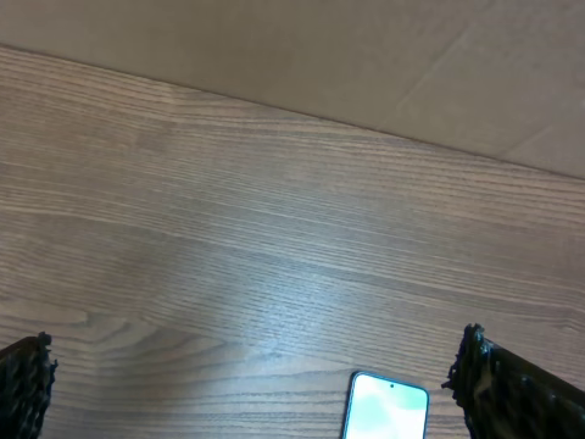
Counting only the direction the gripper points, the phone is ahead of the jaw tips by 18.8 centimetres.
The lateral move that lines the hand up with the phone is 13.9 centimetres to the right.
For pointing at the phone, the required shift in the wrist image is down.
